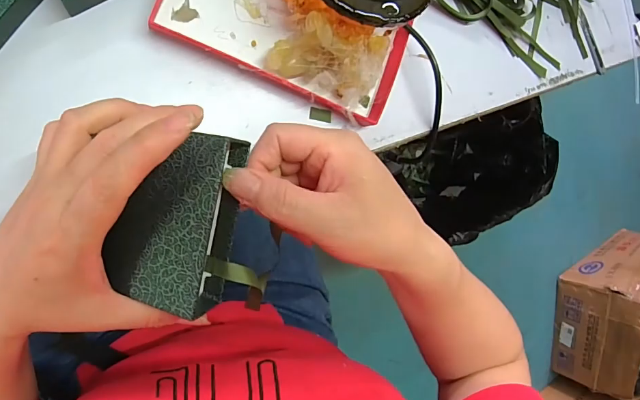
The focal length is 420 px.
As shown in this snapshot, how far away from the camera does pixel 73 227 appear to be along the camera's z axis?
16.1cm

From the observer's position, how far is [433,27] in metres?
0.38

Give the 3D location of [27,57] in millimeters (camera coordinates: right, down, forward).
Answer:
(-210, -109, 242)

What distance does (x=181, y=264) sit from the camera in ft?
0.64

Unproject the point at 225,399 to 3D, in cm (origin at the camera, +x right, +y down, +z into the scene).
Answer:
(-5.2, 12.4, 23.4)

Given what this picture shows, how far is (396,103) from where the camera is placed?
0.36 meters

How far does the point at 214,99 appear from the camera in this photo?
302 millimetres

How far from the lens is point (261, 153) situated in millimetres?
230

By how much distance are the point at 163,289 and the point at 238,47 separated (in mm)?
193

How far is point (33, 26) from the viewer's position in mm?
241

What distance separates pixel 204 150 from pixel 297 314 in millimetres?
304

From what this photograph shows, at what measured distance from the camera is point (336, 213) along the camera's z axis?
222 millimetres

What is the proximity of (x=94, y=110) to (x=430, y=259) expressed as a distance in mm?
208

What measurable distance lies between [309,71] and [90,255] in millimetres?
209

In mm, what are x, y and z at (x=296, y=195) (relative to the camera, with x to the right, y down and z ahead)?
(-12, -2, 218)

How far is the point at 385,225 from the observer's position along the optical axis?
230 millimetres

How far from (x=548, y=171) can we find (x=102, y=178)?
95.2cm
